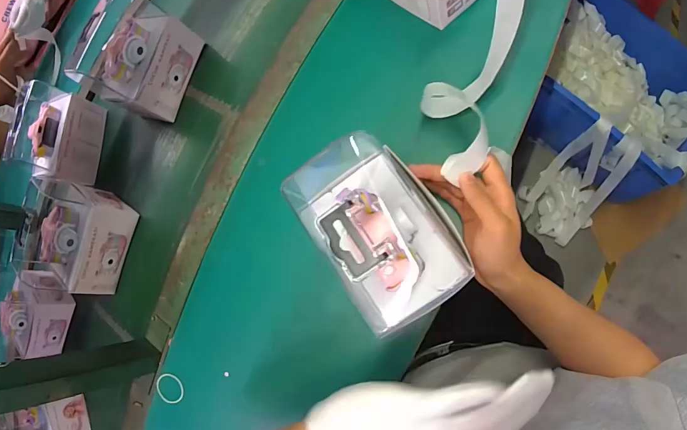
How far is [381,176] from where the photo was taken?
1.152ft

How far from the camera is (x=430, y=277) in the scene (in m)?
0.332

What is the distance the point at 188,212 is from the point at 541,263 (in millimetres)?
517

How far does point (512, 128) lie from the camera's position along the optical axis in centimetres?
41.4

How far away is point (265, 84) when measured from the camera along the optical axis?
517mm

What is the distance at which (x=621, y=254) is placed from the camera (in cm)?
98.0

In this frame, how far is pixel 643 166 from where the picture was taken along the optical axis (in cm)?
71.5

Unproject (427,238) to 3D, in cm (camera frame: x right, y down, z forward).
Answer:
(7.3, 2.1, 33.1)

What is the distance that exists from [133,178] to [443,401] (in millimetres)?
581

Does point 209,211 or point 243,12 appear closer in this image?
point 209,211

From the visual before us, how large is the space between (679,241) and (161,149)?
1.401 metres

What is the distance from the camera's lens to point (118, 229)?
0.524 m

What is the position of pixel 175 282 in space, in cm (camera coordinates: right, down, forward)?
(-24.5, 9.9, 51.8)

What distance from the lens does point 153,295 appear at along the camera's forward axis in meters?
0.544

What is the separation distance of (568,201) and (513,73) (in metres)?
0.785

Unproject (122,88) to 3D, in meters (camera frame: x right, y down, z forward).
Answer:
(-0.326, -0.176, 0.470)

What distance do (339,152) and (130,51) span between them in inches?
14.25

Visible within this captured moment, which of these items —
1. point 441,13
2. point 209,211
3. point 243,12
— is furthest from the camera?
point 243,12

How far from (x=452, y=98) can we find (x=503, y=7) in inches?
4.74

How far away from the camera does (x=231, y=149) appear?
1.690 feet

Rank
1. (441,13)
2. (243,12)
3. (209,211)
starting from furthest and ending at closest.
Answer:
(243,12) > (209,211) > (441,13)

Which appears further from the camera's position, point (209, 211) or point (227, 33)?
point (227, 33)
